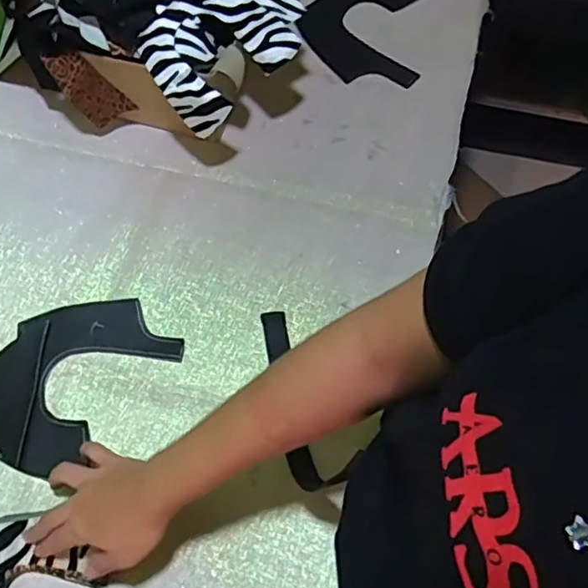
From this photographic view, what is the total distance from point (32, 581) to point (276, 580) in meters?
0.215

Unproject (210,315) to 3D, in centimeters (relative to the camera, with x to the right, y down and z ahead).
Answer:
(-8.9, 2.2, 62.9)

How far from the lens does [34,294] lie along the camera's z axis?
630mm

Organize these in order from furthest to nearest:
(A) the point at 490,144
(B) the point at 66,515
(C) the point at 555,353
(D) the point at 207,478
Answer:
(A) the point at 490,144 → (B) the point at 66,515 → (D) the point at 207,478 → (C) the point at 555,353

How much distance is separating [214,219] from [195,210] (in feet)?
0.080

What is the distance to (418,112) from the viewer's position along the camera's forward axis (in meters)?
0.730

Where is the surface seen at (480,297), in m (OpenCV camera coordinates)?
(0.098, 0.001, 0.324)

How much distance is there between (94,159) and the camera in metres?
0.696

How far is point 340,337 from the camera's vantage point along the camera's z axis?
39.2 centimetres

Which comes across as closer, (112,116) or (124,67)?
(124,67)

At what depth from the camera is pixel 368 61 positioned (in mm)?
757

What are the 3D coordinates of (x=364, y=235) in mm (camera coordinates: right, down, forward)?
(77, -65, 670)

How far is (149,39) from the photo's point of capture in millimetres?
603

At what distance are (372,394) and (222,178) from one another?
39.1 centimetres

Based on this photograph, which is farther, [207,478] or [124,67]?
[124,67]

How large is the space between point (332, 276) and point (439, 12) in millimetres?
399

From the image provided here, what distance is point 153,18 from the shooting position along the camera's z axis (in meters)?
0.597

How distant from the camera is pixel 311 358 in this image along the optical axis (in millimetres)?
399

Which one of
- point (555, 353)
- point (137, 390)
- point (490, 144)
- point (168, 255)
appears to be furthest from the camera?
point (490, 144)

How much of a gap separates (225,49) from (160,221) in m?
0.202

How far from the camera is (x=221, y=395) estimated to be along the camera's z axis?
598 mm

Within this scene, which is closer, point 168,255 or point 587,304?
point 587,304

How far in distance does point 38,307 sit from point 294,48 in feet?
1.281
